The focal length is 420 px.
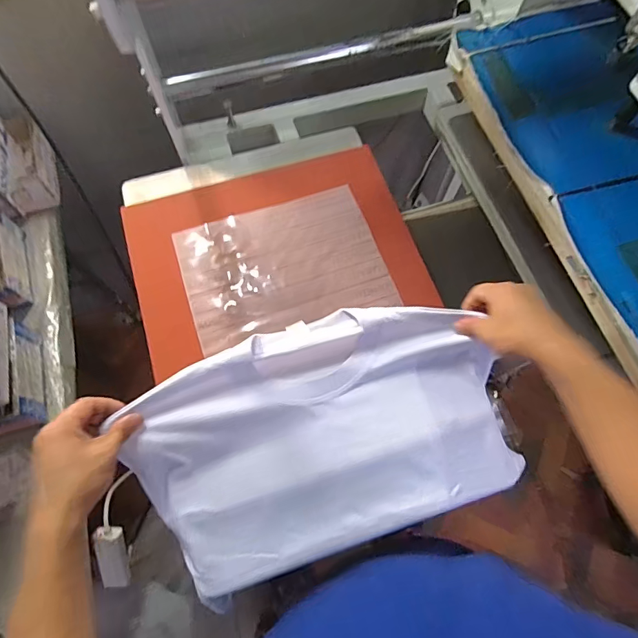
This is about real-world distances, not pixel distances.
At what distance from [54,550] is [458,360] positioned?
467 mm

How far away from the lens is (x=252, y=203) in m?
0.644

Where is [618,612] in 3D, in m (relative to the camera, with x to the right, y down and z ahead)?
(0.841, 0.823, 1.172)

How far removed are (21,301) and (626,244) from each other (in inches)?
33.80

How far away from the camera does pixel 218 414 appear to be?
48.6 cm

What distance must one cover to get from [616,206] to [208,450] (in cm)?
56.9

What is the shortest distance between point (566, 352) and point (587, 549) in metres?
1.215

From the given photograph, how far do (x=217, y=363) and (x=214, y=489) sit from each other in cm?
14.6

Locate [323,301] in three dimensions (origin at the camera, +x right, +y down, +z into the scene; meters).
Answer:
(0.007, -0.025, 0.583)

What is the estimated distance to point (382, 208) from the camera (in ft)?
2.068

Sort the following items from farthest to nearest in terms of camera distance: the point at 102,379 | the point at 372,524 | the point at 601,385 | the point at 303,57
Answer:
the point at 102,379, the point at 303,57, the point at 372,524, the point at 601,385

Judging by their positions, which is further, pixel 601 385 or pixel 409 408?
pixel 409 408

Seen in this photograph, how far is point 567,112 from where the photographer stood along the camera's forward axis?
56.7cm

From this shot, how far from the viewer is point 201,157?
2.737 ft

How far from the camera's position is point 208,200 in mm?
655

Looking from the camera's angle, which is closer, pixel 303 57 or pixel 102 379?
pixel 303 57

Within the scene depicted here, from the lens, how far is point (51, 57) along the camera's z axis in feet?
2.388

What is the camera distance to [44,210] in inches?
30.35

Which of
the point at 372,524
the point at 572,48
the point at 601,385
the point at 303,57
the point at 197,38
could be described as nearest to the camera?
the point at 601,385

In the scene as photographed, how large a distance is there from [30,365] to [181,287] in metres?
0.281

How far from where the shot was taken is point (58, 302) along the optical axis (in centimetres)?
73.6

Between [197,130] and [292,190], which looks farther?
[197,130]

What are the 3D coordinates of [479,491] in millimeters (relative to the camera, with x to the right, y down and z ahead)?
(194, 209, 505)
